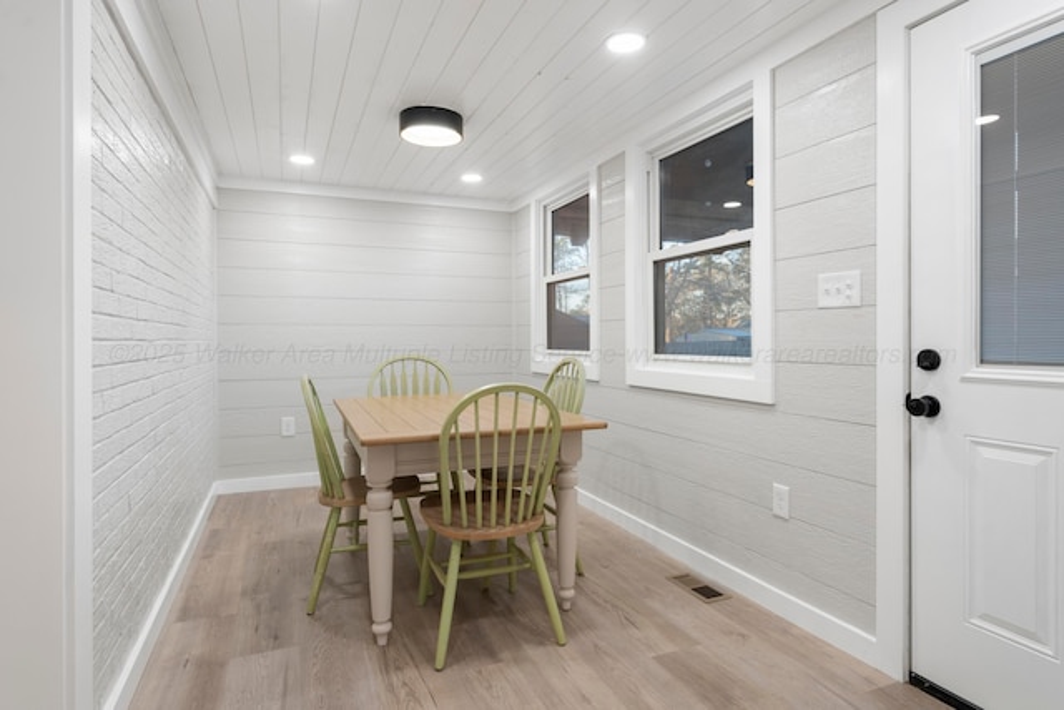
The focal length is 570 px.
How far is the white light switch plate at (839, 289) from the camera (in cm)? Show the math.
Opposite edges: (816, 289), (861, 289)
Actual span ≈ 15.4 cm
Span in the image = 861 − 816 = 45 px
Depth = focal length × actual span ÷ span in the image = 570 × 15.4 ÷ 45 = 195.1 cm
